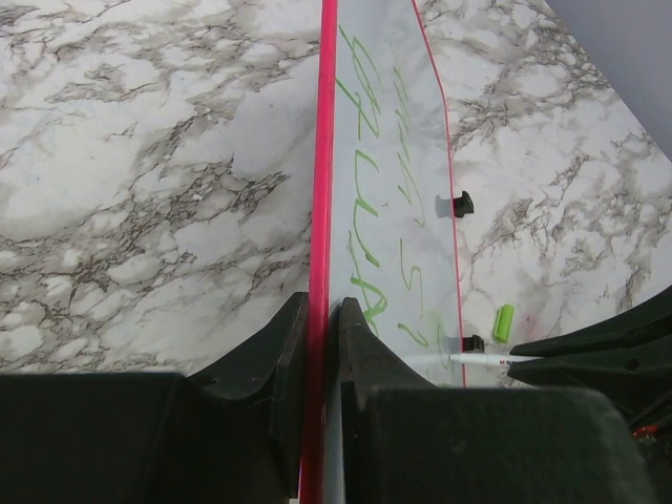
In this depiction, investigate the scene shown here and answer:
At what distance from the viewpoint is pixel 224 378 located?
0.246ft

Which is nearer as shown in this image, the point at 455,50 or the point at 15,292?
the point at 15,292

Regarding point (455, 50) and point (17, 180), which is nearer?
point (17, 180)

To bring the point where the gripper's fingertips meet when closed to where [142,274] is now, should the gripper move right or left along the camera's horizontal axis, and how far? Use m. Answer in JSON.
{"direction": "left", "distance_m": 0.156}

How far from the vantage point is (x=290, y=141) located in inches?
16.54

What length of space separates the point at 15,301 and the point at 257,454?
33.4cm

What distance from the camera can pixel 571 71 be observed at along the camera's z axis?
616 mm

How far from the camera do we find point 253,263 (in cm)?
37.1

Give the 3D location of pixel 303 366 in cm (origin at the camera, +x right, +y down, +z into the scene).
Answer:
(-1.0, 3.2, 12.0)

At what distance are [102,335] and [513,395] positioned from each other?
0.347 metres

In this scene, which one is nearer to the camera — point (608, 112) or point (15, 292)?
point (15, 292)

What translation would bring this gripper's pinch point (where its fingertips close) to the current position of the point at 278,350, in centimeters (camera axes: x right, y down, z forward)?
(-0.7, 0.2, -5.6)

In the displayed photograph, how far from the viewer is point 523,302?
45.7cm

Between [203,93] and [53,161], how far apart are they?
14.7 cm

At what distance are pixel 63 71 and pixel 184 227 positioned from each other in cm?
18.0

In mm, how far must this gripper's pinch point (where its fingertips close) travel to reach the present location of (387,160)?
113

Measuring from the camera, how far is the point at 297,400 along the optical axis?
0.106m

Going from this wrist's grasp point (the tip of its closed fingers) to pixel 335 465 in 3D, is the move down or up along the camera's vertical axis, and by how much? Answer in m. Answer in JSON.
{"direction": "down", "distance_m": 0.041}

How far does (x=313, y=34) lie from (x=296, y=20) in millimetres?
25

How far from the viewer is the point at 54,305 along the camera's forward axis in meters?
0.311

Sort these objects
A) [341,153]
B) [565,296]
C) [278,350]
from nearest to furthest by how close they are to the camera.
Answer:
[278,350], [341,153], [565,296]

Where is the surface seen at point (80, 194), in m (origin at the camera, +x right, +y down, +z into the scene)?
(-0.216, -0.052, 0.340)

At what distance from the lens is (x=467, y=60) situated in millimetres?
548

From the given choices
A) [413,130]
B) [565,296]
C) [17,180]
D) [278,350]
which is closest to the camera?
[278,350]

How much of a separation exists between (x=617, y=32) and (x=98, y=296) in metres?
0.774

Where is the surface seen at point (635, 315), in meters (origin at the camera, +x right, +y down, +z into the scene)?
(0.196, 0.039, 0.268)

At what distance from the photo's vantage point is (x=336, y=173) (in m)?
0.157
